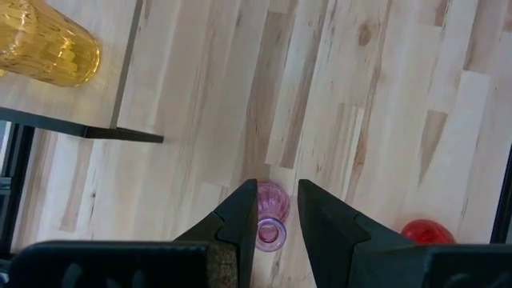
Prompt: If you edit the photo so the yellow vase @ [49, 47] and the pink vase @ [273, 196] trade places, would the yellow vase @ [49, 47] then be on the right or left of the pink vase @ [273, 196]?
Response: right

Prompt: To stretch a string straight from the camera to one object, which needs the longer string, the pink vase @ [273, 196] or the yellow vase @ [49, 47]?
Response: the pink vase

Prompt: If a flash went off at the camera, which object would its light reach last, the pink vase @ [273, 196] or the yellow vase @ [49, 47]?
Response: the pink vase

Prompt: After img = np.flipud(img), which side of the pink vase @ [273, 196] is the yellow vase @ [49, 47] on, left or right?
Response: left

